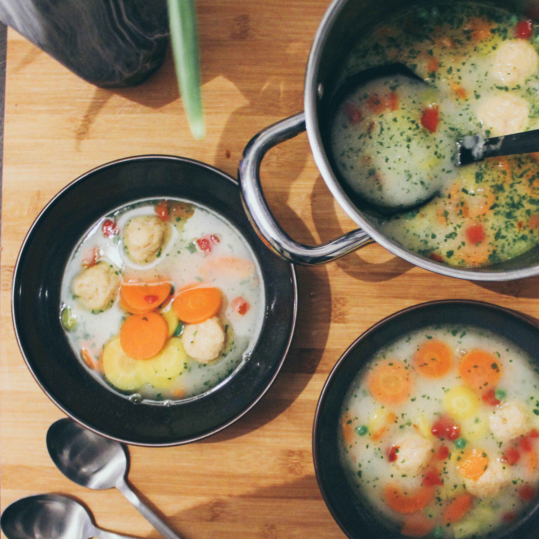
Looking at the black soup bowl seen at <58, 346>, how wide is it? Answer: roughly 190 millimetres
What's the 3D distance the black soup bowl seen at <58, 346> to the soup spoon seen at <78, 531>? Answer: roughly 129 millimetres
